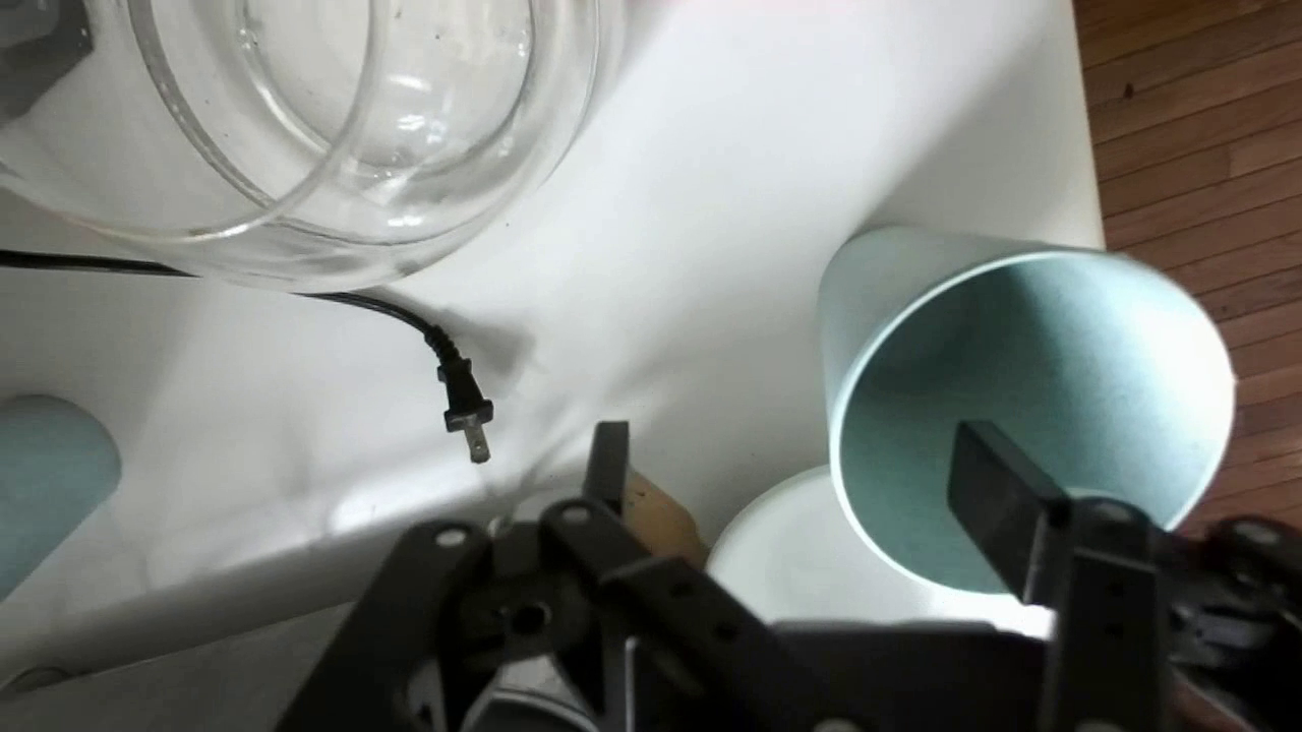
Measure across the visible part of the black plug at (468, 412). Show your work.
Actual size ≈ 4.2 cm
Edges: (460, 356), (476, 463)
Apparent size = √((476 - 460)² + (463 - 356)²) = 108 px
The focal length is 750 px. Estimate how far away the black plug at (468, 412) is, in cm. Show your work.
Depth = focal length · actual size / apparent size = 750 · 4.2 / 108 = 29.2 cm
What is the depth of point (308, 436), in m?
0.32
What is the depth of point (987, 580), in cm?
19.1
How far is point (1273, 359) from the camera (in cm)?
122.3
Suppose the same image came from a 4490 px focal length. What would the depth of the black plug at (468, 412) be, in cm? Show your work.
Depth = focal length · actual size / apparent size = 4490 · 4.2 / 108 = 174.6 cm
